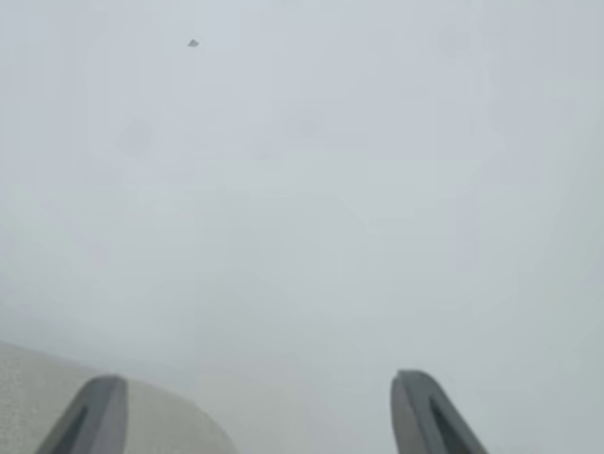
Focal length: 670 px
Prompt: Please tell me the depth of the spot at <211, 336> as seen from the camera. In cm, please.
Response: Its depth is about 61.0 cm.

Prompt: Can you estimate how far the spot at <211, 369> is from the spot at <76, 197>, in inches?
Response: Estimated: 7.9 in.

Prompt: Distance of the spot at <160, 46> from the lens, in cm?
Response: It's roughly 50.5 cm from the lens.

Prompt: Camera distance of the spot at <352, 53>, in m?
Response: Depth: 0.538 m.

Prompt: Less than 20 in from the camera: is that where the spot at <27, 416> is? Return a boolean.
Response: True

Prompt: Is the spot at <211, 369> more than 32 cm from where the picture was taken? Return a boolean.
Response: True

